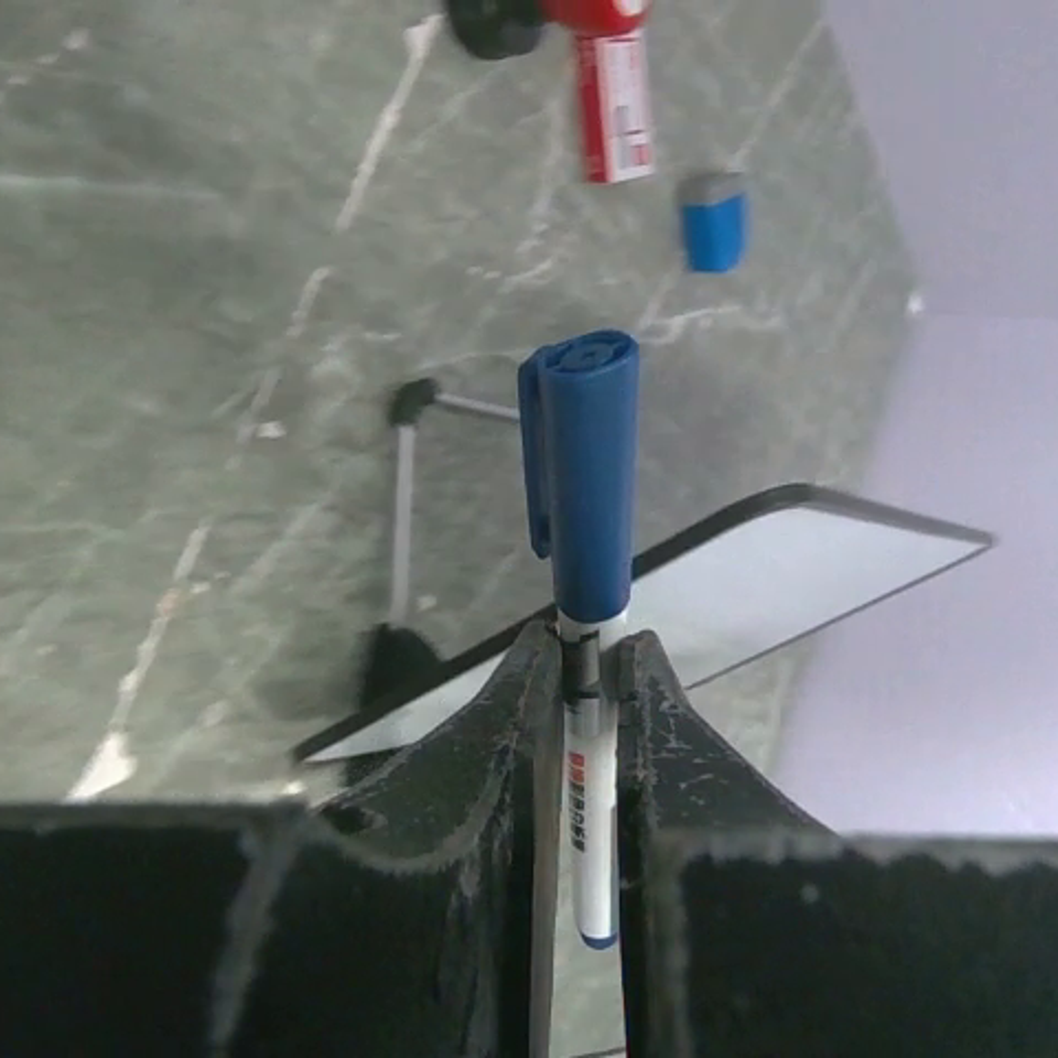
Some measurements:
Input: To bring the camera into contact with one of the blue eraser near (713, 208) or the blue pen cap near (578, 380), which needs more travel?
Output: The blue eraser.
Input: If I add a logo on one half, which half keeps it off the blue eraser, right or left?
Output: Left.
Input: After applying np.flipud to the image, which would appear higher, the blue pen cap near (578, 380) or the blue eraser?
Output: The blue pen cap.
